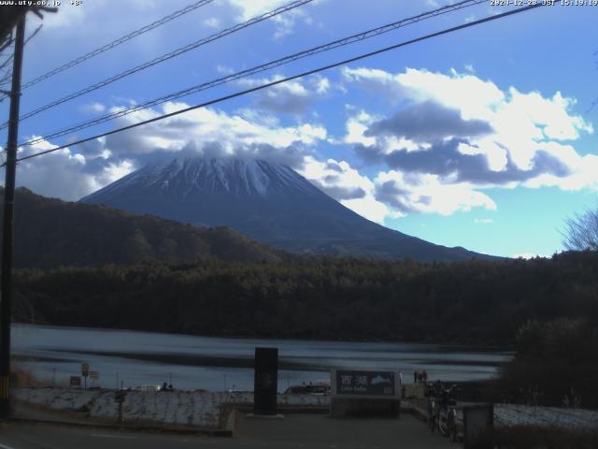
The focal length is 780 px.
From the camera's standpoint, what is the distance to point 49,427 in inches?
664

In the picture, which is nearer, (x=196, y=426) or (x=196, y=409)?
(x=196, y=426)

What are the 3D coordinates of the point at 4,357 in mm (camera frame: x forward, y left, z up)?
(17719, 6659, -3008)

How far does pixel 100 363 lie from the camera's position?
64312 millimetres

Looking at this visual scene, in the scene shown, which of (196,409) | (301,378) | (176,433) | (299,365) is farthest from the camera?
(299,365)

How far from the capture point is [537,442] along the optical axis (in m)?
12.2

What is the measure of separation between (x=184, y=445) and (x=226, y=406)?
626 centimetres

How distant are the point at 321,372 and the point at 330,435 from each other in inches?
1815

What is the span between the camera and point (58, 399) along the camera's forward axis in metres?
21.8

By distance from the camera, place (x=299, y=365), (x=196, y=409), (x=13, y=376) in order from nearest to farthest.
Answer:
(x=196, y=409) < (x=13, y=376) < (x=299, y=365)

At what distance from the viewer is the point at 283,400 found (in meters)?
22.5

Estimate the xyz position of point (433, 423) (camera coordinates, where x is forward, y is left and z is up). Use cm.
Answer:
(1741, -298, -441)

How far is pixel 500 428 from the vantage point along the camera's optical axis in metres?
13.4

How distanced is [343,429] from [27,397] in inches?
391

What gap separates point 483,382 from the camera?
55.0 m

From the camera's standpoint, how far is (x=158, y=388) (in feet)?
126

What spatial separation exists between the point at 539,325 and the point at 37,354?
43.5 m

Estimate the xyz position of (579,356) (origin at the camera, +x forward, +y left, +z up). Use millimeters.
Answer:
(43594, -15605, -7348)

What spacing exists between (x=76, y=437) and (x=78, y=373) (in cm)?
3937

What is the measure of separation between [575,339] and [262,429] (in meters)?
32.3

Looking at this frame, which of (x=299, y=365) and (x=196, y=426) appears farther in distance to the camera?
(x=299, y=365)

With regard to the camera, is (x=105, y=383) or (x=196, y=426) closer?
(x=196, y=426)

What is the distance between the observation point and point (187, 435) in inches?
634
